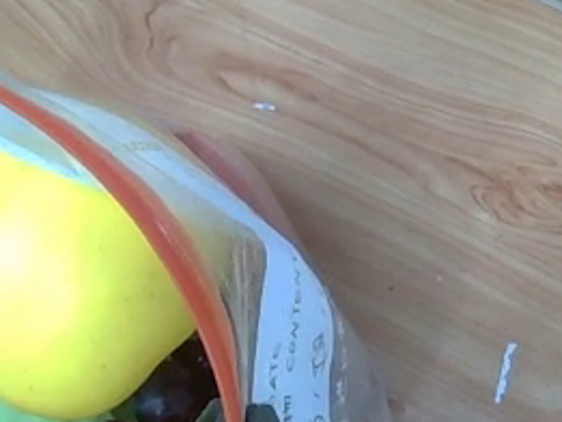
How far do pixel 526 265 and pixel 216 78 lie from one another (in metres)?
0.160

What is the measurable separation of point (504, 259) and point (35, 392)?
0.225 m

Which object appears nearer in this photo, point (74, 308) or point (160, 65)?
point (74, 308)

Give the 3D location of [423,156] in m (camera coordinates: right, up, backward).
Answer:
(0.062, 0.023, -0.371)

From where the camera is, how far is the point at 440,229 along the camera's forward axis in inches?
14.26

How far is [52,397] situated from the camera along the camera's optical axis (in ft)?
0.632

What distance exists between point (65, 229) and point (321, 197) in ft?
0.657

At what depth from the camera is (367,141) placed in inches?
14.76

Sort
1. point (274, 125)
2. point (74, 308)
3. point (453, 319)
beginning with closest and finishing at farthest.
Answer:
point (74, 308) → point (453, 319) → point (274, 125)

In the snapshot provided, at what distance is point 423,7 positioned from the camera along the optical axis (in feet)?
1.267

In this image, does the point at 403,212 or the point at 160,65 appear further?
the point at 160,65

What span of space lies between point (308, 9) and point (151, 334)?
235 mm

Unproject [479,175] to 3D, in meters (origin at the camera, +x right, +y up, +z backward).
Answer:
(0.085, 0.015, -0.366)

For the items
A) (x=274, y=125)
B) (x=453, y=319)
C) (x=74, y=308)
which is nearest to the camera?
(x=74, y=308)

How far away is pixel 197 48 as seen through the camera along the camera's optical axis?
1.292ft

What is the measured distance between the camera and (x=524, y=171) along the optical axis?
14.33 inches

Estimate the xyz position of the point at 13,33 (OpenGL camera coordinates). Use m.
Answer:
(-0.126, 0.083, -0.406)

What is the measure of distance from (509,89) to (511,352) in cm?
11.4

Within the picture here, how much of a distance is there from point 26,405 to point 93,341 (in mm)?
28

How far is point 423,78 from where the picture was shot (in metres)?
0.379

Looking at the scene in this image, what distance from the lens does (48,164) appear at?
174 millimetres

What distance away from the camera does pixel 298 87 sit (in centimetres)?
38.4
